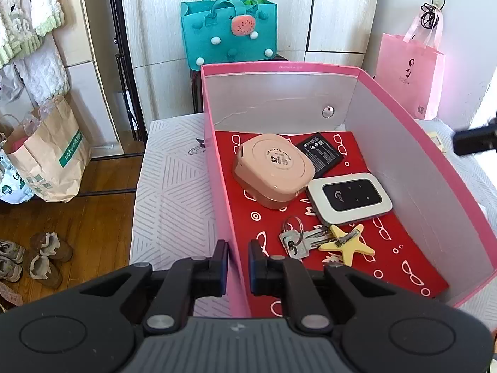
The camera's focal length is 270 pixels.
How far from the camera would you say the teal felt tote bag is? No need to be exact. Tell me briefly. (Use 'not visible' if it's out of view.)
Estimated at 28 inches.
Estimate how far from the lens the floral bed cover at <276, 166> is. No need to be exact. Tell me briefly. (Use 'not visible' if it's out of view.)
not visible
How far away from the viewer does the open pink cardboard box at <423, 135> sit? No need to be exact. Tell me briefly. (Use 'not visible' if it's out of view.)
I'd estimate 8 inches.
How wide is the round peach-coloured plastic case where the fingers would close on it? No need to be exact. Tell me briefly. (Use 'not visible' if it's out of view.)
Around 3 inches across.
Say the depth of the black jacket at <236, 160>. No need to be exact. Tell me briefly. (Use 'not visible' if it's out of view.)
not visible
